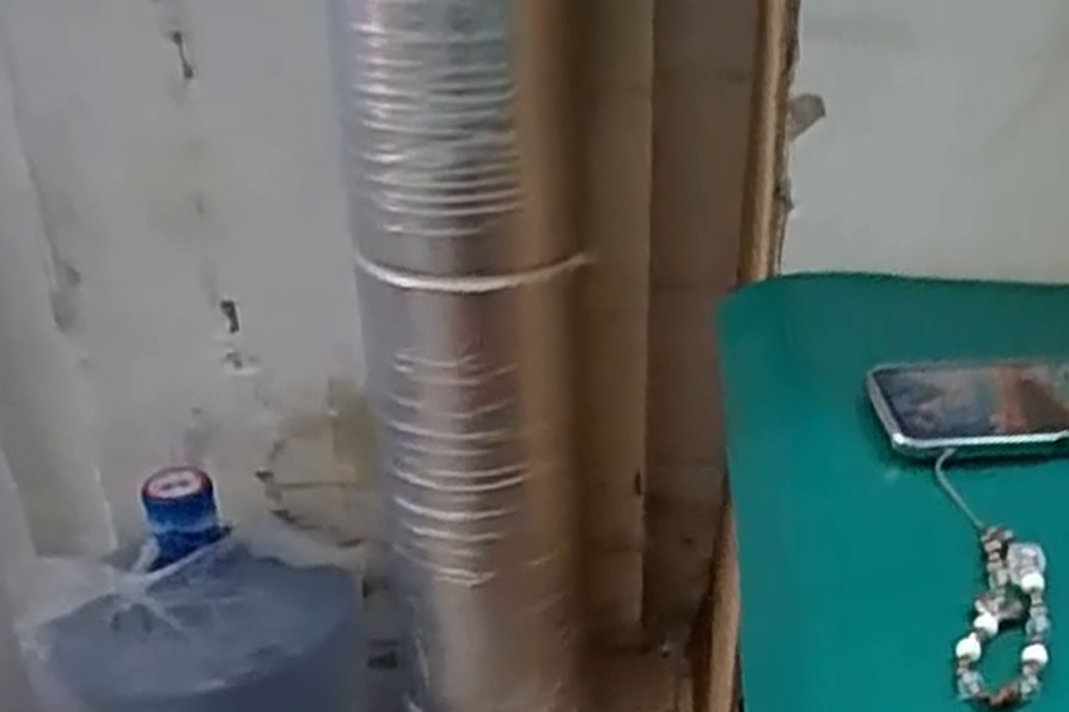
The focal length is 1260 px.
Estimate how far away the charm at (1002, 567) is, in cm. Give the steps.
Endpoints: (952, 451), (977, 710)
True size: about 11.4 cm
Apparent size = sqrt((977 - 952)^2 + (710 - 451)^2) = 260 px
Depth = focal length * true size / apparent size = 1260 * 11.4 / 260 = 55.2 cm
